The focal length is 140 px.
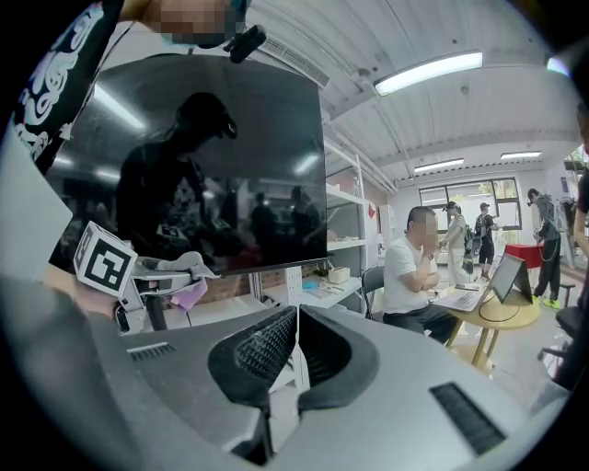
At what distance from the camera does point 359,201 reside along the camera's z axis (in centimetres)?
138.3

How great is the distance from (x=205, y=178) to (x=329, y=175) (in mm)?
1720

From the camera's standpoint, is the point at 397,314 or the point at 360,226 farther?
the point at 360,226

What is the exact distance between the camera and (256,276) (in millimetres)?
1241

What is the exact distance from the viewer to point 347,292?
114.9cm

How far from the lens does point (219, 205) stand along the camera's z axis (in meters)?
0.287

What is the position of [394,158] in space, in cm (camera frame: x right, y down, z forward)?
(234.5, -189.8, 275.2)

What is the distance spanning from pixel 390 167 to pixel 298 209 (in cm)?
431.5

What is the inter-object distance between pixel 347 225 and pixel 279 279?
1.045 m

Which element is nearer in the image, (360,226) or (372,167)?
(360,226)

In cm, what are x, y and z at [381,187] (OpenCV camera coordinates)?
(262.0, -154.5, 389.3)

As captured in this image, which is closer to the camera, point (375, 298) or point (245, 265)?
point (245, 265)

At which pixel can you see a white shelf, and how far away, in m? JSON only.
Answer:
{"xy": [318, 292], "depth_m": 1.153}

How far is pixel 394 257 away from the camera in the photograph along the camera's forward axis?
80.4cm

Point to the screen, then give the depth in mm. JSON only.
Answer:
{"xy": [213, 155], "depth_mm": 271}

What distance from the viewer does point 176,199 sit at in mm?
239

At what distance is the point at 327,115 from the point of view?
1.536 m

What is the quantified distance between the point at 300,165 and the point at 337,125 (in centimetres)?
235.9

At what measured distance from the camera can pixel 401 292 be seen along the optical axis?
2.495 feet
